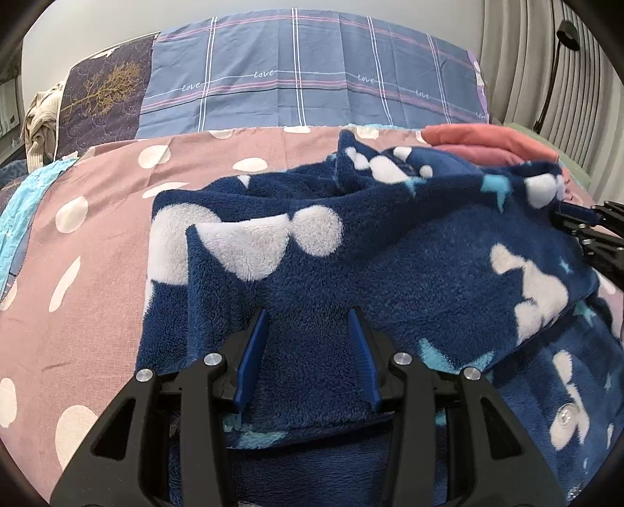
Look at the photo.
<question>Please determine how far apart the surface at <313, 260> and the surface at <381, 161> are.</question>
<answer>Estimated: 13.2 cm.</answer>
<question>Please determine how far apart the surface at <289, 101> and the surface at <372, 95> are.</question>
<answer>Estimated: 28.5 cm.</answer>
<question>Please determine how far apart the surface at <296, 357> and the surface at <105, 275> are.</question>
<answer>Estimated: 17.4 cm.</answer>
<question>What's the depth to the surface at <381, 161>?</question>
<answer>Roughly 19.8 cm.</answer>
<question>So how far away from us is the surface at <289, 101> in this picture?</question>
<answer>I'd say 62.5 cm.</answer>
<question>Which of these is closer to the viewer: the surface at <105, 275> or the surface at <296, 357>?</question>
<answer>The surface at <296, 357> is in front.</answer>
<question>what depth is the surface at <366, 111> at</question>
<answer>That's 66.5 cm.</answer>
